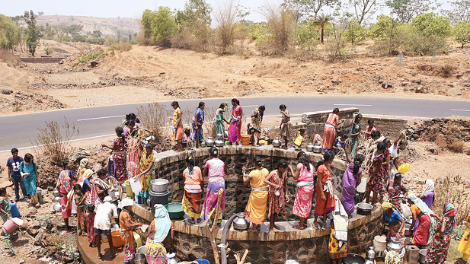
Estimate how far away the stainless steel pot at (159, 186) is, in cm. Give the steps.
Endpoints: (151, 185), (168, 185)
Physical size ≈ 36.2 cm
Apparent size = 168 - 151 = 17 px
Focal length ≈ 380 px
Distance from the camera = focal length · physical size / apparent size = 380 · 36.2 / 17 = 809.2 cm
